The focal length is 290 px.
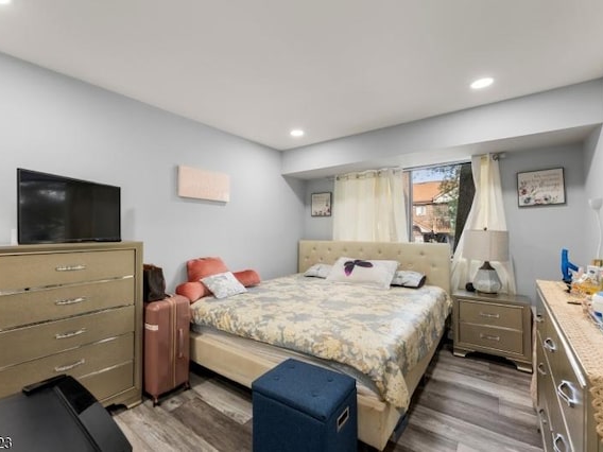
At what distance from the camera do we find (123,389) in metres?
2.06

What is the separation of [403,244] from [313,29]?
265cm

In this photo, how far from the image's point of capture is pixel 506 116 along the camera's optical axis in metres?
2.64

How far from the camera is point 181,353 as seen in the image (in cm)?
232

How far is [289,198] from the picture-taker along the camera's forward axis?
14.6 ft

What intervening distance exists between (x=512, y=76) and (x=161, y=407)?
11.9 feet

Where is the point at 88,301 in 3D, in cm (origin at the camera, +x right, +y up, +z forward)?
(-143, -51, 190)

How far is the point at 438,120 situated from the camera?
2.97 m

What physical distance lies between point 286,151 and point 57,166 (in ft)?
8.98

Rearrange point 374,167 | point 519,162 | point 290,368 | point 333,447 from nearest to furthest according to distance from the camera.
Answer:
1. point 333,447
2. point 290,368
3. point 519,162
4. point 374,167

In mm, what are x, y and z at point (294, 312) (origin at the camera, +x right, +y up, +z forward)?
(-58, -683, 2273)

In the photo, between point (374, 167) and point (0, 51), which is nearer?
point (0, 51)

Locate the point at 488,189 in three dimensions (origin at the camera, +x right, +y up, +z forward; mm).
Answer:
(2049, 401, 3218)

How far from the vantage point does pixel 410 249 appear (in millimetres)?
3563

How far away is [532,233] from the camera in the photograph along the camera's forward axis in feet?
10.1

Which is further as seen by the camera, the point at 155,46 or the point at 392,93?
the point at 392,93

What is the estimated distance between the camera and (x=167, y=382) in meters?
2.21

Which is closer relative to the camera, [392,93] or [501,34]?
[501,34]

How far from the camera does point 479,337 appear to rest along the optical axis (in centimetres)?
289

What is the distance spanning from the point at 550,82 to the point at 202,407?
3.67m

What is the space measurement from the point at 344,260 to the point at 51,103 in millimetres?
3219

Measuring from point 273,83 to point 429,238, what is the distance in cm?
272

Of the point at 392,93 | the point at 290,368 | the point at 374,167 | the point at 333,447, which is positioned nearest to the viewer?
the point at 333,447
